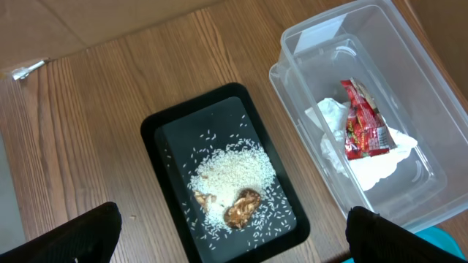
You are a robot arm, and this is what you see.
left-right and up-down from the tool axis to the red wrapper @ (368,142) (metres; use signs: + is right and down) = (+0.203, +0.099)
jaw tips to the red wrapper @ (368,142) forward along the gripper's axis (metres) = 0.246
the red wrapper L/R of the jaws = right
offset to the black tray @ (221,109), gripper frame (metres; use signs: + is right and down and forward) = (-0.023, +0.078, +0.327)
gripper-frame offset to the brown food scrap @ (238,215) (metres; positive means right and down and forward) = (+0.005, +0.214, +0.212)
